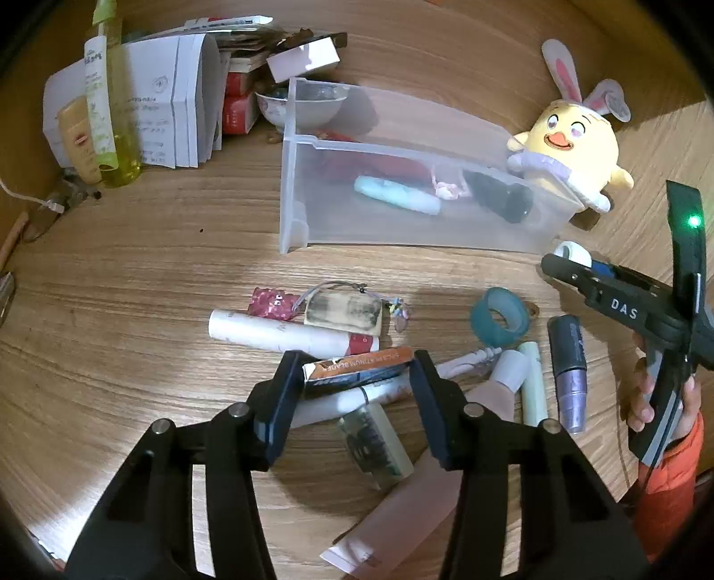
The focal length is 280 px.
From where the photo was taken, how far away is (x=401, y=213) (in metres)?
0.168

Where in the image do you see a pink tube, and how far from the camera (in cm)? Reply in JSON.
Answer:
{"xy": [402, 513], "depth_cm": 8.5}

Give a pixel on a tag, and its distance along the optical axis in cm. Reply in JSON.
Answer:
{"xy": [344, 312], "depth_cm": 14.1}

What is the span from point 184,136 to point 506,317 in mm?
299

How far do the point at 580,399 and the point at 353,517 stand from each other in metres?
0.154

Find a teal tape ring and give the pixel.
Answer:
[500,319]

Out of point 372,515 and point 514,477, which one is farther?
point 514,477

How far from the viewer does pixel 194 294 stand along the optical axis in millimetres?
140

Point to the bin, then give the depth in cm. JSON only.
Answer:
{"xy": [295, 179], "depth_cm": 12.9}

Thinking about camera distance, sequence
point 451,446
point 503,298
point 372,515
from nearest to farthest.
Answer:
1. point 451,446
2. point 372,515
3. point 503,298

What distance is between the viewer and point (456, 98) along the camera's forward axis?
0.313m

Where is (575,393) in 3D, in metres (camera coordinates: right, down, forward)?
(0.143, 0.069, 0.127)

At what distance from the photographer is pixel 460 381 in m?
0.141

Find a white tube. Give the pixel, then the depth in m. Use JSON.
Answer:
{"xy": [286, 333], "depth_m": 0.124}

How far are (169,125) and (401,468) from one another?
0.292 m

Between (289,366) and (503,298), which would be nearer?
(289,366)

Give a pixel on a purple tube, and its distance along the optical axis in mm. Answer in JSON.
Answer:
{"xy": [569, 370], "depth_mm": 136}

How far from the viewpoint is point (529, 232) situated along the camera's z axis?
206mm

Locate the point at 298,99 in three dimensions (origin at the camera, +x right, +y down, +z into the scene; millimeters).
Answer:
(-57, -185, 218)

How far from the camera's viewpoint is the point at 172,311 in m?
0.130

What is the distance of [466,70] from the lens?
27.4 centimetres

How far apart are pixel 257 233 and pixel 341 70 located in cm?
27.3

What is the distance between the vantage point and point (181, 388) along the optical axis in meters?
0.108
